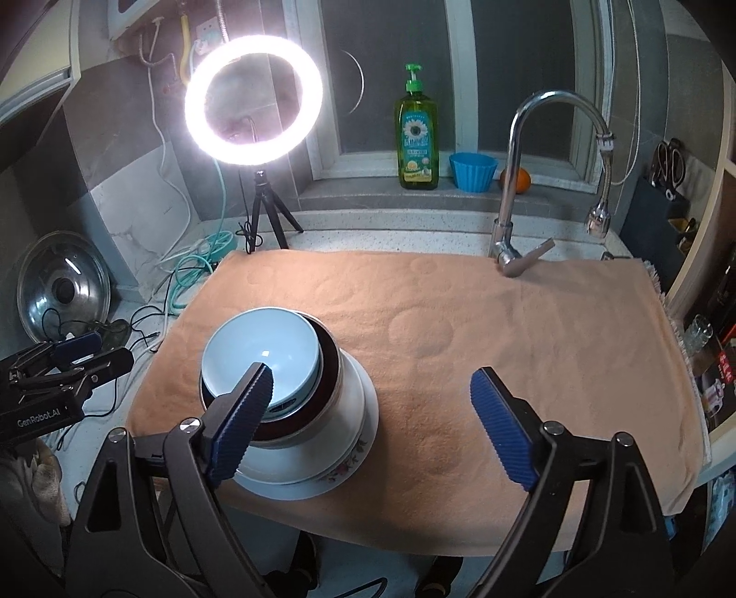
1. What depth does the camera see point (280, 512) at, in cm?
Approx. 22 cm.
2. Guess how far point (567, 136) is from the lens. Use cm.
Approx. 53 cm.
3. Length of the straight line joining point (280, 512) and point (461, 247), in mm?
Approx. 553 mm.
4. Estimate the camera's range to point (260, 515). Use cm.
Approx. 22 cm.
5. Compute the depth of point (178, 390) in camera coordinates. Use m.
Approx. 0.34 m.
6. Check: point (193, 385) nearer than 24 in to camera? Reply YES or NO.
YES.
